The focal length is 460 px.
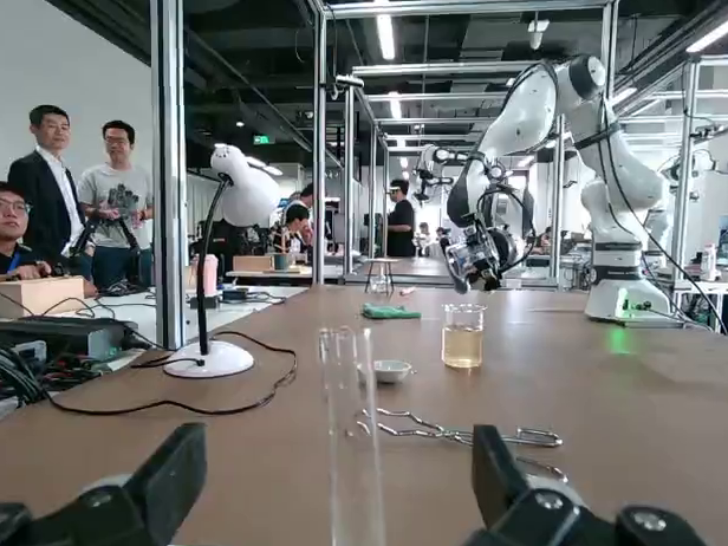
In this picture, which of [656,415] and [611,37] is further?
[611,37]

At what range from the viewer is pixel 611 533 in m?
0.091

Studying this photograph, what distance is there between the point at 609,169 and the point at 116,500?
4.203ft

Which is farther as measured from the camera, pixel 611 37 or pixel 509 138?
pixel 611 37

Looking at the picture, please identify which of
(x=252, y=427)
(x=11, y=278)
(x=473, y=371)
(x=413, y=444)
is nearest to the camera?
(x=413, y=444)

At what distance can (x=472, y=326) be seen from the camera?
0.765 m

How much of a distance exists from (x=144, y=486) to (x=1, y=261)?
87.46 inches

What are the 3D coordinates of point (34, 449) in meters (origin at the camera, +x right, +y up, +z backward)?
(-0.328, -0.176, -0.451)

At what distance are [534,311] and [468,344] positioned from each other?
0.698 meters

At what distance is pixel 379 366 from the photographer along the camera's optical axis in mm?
695

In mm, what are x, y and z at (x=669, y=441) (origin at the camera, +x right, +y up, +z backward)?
(328, -181, -484)

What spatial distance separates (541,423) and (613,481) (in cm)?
12.9

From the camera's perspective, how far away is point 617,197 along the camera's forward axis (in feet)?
3.794

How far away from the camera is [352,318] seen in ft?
4.031

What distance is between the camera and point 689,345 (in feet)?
3.037

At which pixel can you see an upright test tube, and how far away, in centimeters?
(349, 441), 41.5 centimeters

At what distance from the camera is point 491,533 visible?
7.8cm

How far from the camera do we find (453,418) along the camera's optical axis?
1.777 ft
